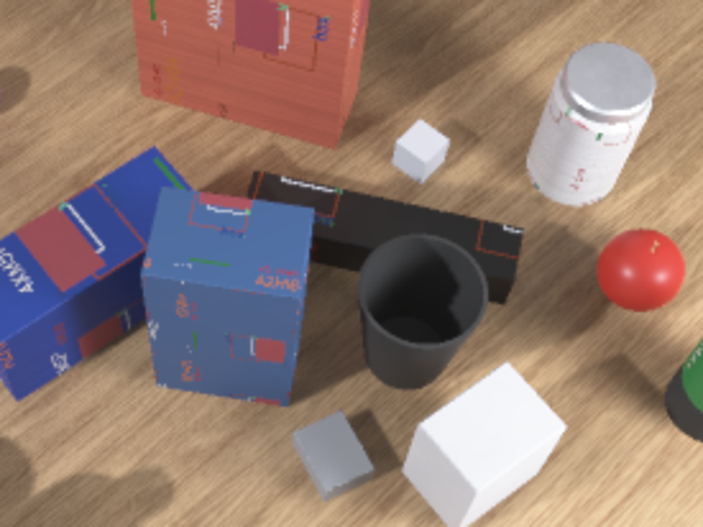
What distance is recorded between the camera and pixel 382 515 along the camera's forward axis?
85.2 cm

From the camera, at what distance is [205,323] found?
0.79 meters

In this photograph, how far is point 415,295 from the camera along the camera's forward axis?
0.90 metres

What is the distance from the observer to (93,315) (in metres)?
0.85

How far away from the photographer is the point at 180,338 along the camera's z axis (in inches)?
31.89

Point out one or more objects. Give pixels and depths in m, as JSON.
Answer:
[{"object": "cup", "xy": [417, 308], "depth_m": 0.915}, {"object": "jar", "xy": [591, 124], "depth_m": 0.900}]

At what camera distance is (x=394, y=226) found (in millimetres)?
922
